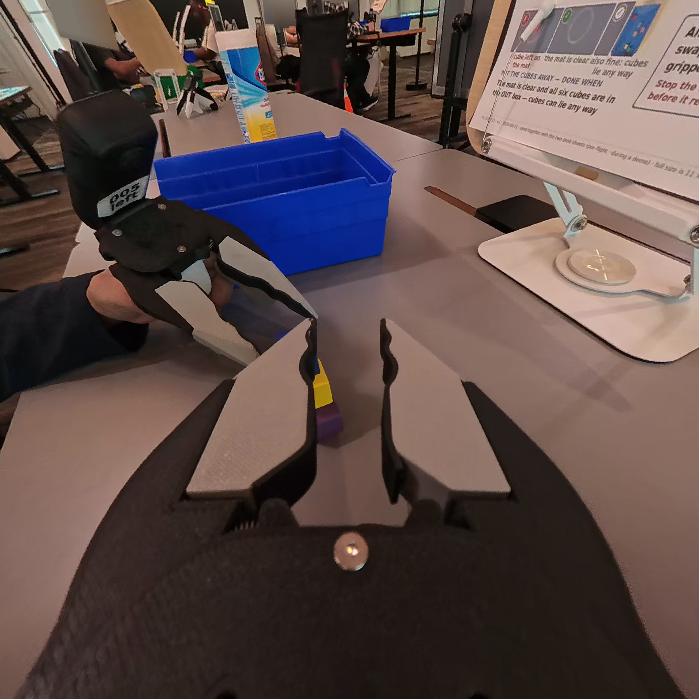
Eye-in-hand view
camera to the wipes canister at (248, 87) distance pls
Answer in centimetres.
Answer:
65.6
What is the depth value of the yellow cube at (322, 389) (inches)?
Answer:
8.0
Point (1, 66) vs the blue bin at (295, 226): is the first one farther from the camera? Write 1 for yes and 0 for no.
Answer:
1
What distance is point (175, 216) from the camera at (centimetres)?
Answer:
23.5
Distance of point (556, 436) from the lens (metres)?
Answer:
0.214
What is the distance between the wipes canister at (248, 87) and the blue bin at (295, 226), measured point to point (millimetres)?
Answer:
583
